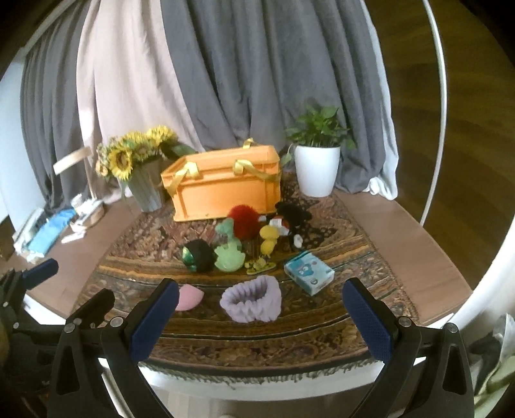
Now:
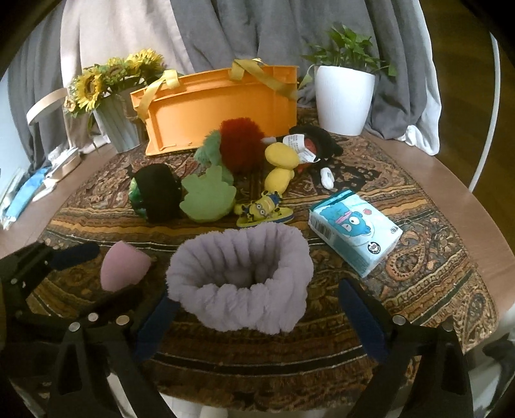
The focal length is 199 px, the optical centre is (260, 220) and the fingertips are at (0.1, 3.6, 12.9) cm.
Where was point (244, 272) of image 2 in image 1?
[252, 297]
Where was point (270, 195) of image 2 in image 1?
[263, 257]
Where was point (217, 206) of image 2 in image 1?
[235, 264]
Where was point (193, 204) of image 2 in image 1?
[222, 263]
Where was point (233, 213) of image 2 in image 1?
[244, 266]
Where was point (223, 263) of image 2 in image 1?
[244, 294]
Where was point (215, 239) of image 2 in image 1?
[241, 286]
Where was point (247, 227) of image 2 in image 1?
[252, 277]
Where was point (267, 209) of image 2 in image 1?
[262, 264]
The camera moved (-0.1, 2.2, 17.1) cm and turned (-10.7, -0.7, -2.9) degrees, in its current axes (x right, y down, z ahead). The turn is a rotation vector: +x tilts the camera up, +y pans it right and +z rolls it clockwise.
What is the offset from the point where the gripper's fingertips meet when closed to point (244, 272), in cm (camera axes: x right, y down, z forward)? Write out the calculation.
Same point in image 1: (252, 297)
Lens distortion: too large to triangulate
Estimated depth: about 11.7 cm
Right of the camera = (x - centre x) * depth / focal length = (244 - 260) * 11.7 / 199 = -0.9 cm
Down from the camera = (y - centre y) * depth / focal length = (272 - 220) * 11.7 / 199 = 3.1 cm
Offset = (right, down, depth) - fingertips = (-0.9, 3.1, 11.7) - (0.1, 3.6, 12.9) = (-1.0, -0.5, -1.2) cm
Would the fingertips close on that exact spot? yes
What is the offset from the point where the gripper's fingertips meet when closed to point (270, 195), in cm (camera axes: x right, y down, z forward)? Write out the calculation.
Same point in image 1: (263, 257)
Lens distortion: small
With the camera's turn undone = (263, 257) rotated by (10.7, 0.7, 2.9) degrees = (264, 220)
Disparity in y = 220 - 195 = 25 px
Pixels from centre = 220 - 220 = 0 px
Depth = (focal length * move down - pixels from centre * move ahead) / disparity = (199 * 2.2 - 0 * 17.1) / 25 = (437.8 - 0) / 25 = 437.8 / 25 = 17.5 cm
Right of the camera = (x - centre x) * depth / focal length = (270 - 260) * 17.5 / 199 = 0.9 cm
Down from the camera = (y - centre y) * depth / focal length = (195 - 220) * 17.5 / 199 = -2.2 cm
Offset = (right, down, depth) - fingertips = (0.9, -2.2, 17.5) - (0.1, 3.6, 12.9) = (0.8, -5.8, 4.6) cm
Would the fingertips close on that exact spot? no
